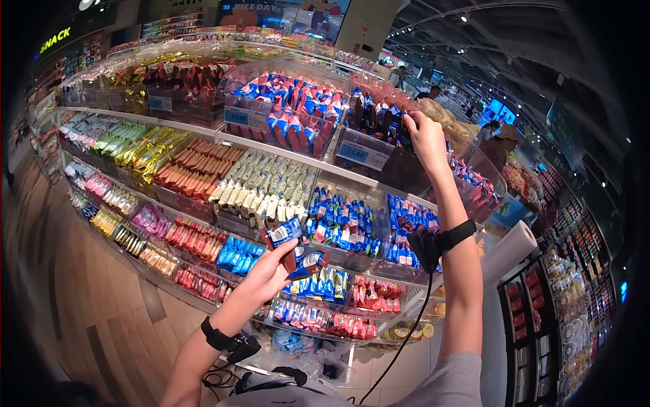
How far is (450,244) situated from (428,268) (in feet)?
0.186

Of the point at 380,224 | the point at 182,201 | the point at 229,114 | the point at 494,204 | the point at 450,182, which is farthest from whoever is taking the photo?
the point at 380,224

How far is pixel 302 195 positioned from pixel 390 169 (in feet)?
0.851

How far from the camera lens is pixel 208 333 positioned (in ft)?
0.841

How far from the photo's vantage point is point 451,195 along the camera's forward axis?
26.2cm

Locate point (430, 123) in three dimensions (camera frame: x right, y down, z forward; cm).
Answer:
(18.2, -13.2, 29.0)

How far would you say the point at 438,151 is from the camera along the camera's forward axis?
28.1 cm

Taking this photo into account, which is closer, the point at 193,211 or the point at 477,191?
the point at 477,191

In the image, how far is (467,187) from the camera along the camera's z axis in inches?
16.13

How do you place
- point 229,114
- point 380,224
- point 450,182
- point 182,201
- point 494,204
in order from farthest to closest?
point 380,224
point 182,201
point 494,204
point 229,114
point 450,182

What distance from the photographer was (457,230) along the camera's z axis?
9.70 inches

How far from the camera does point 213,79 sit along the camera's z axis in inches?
13.51

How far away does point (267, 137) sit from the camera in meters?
0.409

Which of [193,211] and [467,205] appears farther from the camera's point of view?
[193,211]

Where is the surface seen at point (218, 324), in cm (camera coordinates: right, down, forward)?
(-16.1, 19.1, 26.3)

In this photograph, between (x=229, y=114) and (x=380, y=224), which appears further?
(x=380, y=224)

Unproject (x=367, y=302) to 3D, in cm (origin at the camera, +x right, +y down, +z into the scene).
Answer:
(18.8, 38.2, 73.7)

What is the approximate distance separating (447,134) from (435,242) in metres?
0.532

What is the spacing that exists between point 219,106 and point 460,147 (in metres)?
0.792

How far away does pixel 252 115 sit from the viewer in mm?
371

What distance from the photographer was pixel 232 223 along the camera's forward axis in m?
0.558

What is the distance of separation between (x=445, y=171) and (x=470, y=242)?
115 mm

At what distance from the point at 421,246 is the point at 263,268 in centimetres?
24.9
